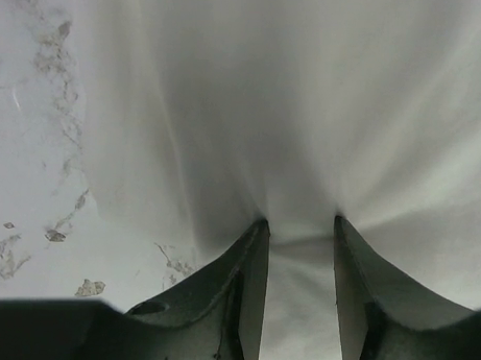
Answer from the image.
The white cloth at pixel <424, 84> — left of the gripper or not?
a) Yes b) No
b
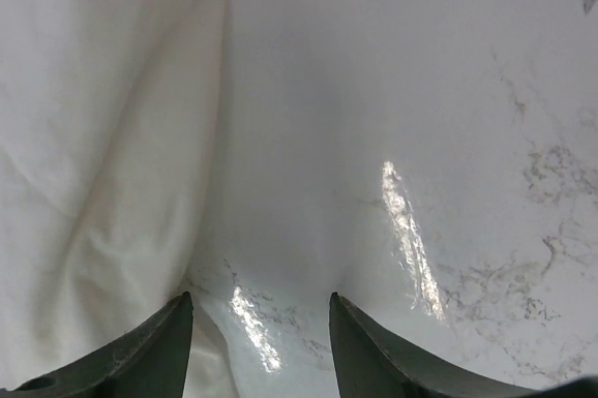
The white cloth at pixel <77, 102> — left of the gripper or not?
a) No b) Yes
b
